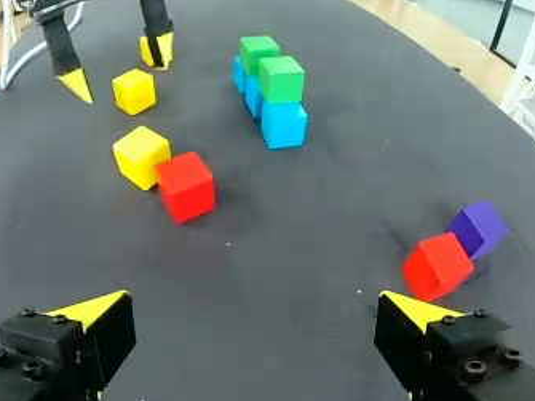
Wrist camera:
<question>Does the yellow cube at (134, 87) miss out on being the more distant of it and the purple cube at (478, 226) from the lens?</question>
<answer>no</answer>
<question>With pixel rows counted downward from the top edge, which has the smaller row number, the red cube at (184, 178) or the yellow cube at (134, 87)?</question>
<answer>the yellow cube</answer>
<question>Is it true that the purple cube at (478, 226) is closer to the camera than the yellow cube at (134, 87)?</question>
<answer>yes</answer>
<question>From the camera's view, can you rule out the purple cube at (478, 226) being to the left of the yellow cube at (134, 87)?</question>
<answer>yes</answer>
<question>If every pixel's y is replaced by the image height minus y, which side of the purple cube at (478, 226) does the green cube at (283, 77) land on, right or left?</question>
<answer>left</answer>
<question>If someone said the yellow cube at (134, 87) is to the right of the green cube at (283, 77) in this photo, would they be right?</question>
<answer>no</answer>
